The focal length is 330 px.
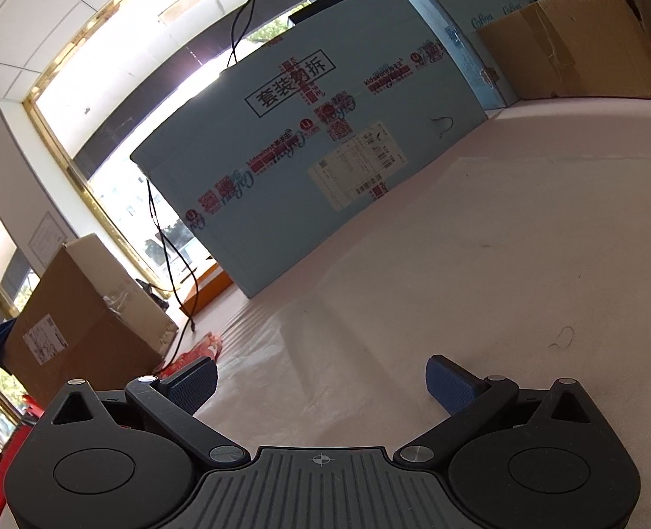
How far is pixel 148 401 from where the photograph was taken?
77 millimetres

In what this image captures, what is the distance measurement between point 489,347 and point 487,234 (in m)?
0.106

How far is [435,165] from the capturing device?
0.414 metres

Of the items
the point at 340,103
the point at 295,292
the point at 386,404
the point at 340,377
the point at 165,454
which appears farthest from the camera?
the point at 340,103

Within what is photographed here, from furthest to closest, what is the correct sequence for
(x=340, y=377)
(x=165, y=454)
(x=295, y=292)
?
(x=295, y=292) > (x=340, y=377) > (x=165, y=454)

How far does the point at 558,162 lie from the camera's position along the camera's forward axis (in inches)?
8.78

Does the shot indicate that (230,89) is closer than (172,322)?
Yes

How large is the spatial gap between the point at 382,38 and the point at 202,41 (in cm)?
326.6

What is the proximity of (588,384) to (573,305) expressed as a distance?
0.046m

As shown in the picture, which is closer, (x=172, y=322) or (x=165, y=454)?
(x=165, y=454)

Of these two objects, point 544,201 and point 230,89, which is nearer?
point 544,201

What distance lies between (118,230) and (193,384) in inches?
90.33

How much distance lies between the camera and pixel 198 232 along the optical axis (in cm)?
42.2

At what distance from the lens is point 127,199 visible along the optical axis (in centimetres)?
214.9

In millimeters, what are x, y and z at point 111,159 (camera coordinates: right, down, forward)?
(-1671, -847, 2052)

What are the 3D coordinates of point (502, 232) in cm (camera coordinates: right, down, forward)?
(12.6, -2.4, 20.7)

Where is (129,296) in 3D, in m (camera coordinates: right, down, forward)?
(-0.378, 0.057, 0.543)

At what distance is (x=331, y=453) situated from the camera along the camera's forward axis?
5.9 centimetres

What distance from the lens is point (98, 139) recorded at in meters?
1.979

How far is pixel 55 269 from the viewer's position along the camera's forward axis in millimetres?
435

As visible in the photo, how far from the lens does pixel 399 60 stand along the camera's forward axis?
39.8 centimetres

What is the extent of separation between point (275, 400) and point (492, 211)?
0.737 ft

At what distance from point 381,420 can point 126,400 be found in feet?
0.392
